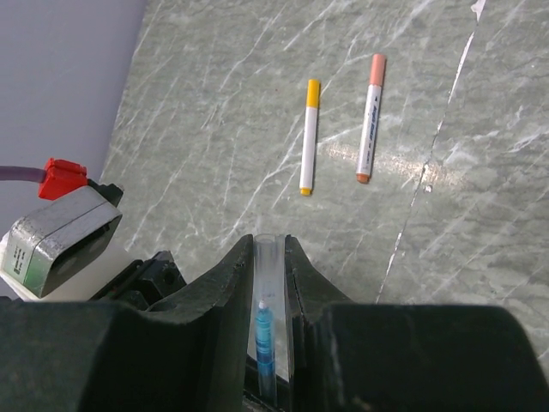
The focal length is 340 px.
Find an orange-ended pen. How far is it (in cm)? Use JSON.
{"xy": [378, 63], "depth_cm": 32.0}
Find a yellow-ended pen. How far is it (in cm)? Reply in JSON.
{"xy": [313, 90], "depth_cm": 35.7}
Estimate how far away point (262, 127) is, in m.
0.398
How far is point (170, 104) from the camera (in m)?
0.496
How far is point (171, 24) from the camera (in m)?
0.511
